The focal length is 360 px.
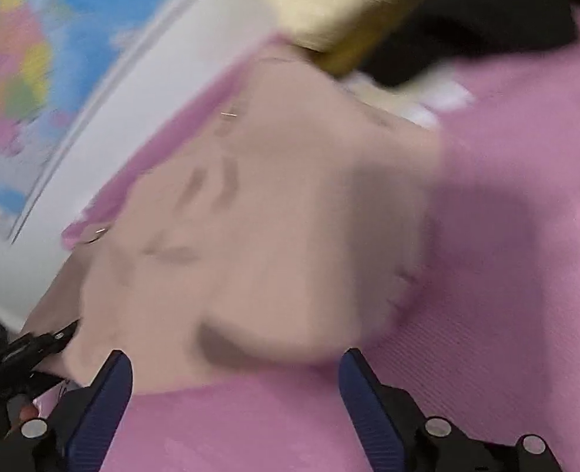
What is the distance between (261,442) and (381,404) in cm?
9.6

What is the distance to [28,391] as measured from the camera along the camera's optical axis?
0.230 metres

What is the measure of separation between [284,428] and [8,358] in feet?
0.813

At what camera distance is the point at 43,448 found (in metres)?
0.056

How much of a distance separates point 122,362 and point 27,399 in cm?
23.2

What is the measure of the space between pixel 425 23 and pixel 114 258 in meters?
0.308

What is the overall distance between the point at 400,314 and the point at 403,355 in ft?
0.058

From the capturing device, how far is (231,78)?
0.382 metres

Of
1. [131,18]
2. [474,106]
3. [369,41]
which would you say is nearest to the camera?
[474,106]

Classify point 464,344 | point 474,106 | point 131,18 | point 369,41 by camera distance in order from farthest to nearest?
point 131,18 > point 369,41 > point 474,106 > point 464,344

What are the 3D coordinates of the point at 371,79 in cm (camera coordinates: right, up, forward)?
(6.0, 11.0, 23.5)

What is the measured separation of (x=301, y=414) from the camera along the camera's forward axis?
14.8cm

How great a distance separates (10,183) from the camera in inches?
22.31

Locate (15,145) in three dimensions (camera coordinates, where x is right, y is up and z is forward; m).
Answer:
(-0.473, 0.174, 0.493)

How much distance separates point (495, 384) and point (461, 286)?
0.136 feet

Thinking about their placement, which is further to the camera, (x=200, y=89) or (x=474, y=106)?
(x=200, y=89)

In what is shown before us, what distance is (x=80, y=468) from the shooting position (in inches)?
2.34

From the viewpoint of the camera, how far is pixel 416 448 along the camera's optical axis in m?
0.068

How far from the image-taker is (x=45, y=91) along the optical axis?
1.352 ft

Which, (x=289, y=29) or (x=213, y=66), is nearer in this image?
(x=289, y=29)

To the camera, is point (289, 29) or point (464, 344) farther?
point (289, 29)

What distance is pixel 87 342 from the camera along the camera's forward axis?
0.243 m

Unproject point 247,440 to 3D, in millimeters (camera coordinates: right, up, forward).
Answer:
(-18, -100, 157)
